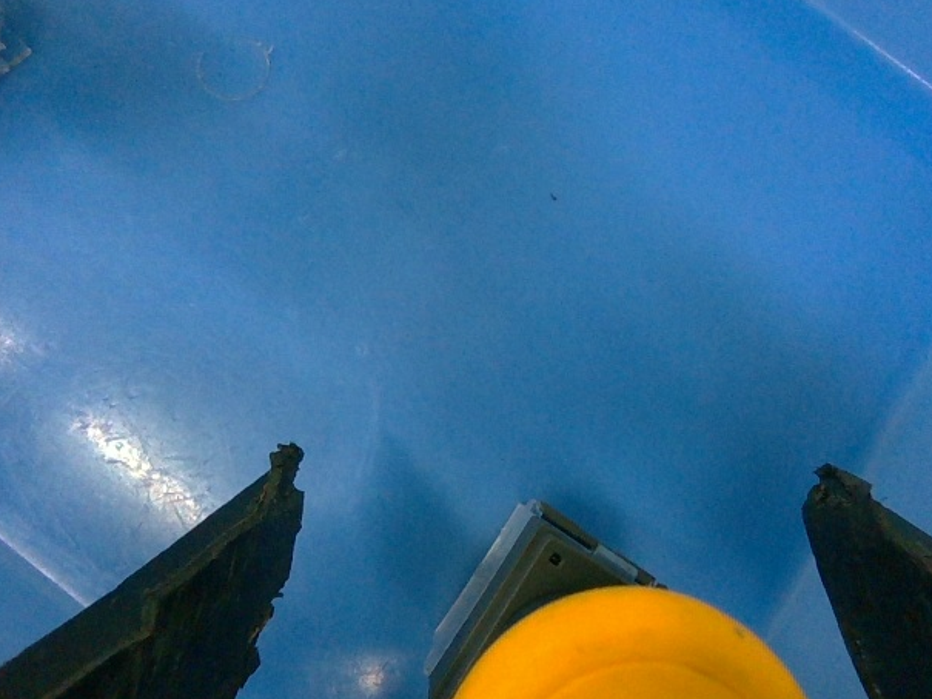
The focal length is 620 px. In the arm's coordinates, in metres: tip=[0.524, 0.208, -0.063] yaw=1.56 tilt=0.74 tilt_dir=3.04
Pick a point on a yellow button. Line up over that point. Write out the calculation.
Yellow button: pixel (629, 647)
Spot straight below the gripper: (530, 485)
Error right in the image ≈ 0.004 m
Error up in the image ≈ -0.017 m
Image right, in the arm's axes = (cos(yaw), sin(yaw)) = (cos(1.56), sin(1.56)) = (0.011, 1.000)
Image up, in the arm's axes = (-sin(yaw), cos(yaw)) = (-1.000, 0.011)
Move = error right × image right + error up × image up = 0.004 × (0.011, 1.000) + (-0.017) × (-1.000, 0.011) = (0.017, 0.004) m
Goal = tip + move = (0.524, 0.208) + (0.017, 0.004) = (0.541, 0.212) m
Distance to move = √(0.017² + 0.004²) = 0.017 m
Lined up to begin with (within 0.02 m)? 0.017 < 0.02, so yes
